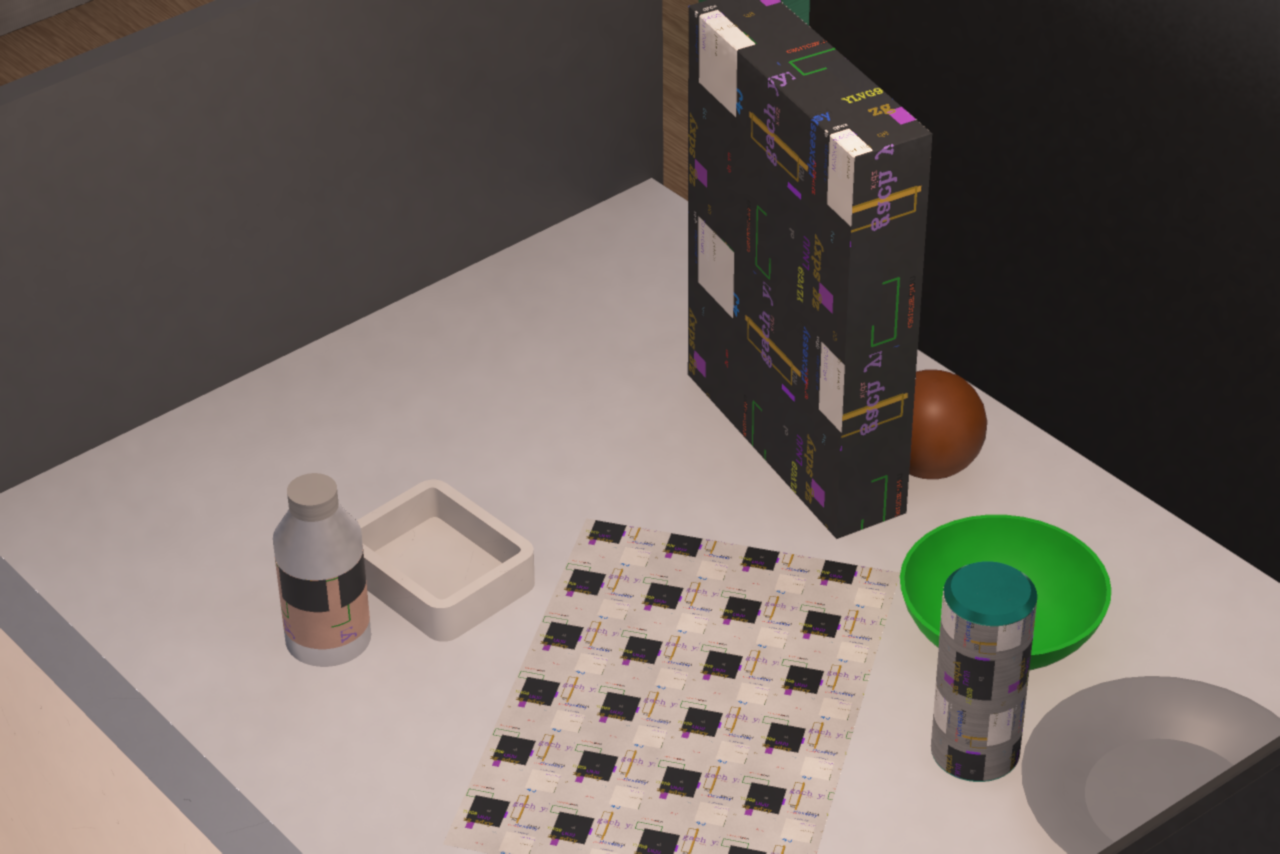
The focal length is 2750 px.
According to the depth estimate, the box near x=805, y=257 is 1.70 metres from the camera.
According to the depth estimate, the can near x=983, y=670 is 1.56 metres from the camera.
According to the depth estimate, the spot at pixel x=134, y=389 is 1.87 metres from the camera.
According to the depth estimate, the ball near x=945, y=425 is 1.79 metres from the camera.
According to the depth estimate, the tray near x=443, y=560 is 1.77 metres from the camera.
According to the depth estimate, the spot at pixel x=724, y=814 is 1.60 metres from the camera.
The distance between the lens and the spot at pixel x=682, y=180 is 3.19 metres.
